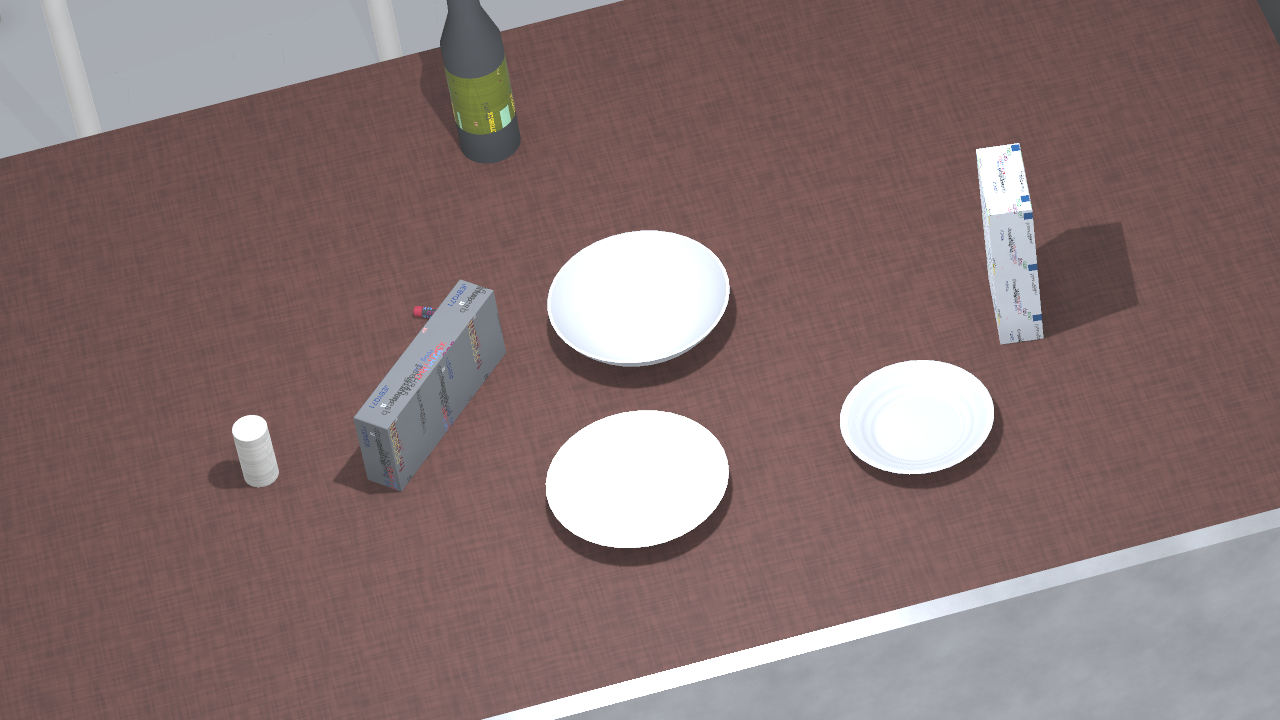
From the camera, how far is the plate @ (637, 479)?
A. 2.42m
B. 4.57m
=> B
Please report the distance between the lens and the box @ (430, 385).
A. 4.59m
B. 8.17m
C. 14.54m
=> A
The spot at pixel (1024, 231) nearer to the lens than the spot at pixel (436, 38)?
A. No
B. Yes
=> B
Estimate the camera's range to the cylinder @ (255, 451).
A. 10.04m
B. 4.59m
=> B
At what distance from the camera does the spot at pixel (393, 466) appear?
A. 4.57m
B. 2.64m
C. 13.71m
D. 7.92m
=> A
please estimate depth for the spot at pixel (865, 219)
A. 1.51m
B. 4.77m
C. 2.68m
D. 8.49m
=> B
